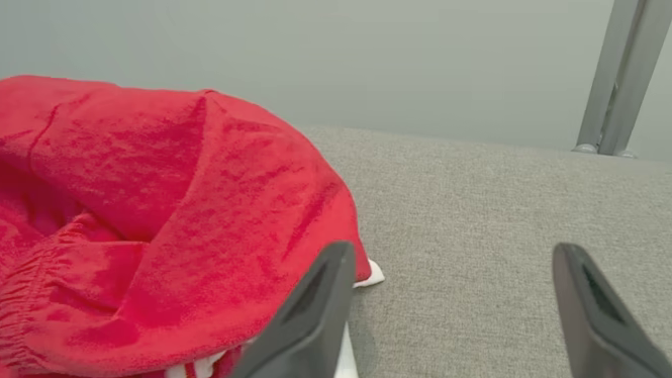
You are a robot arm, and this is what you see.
In this image, the depth of the garment seen at (95, 227) is roughly 22.3 cm.
The actual distance between pixel (266, 227) and pixel (611, 317) is close to 14.8 cm.
In this image, the depth of pixel (616, 195) is roughly 33.6 cm.
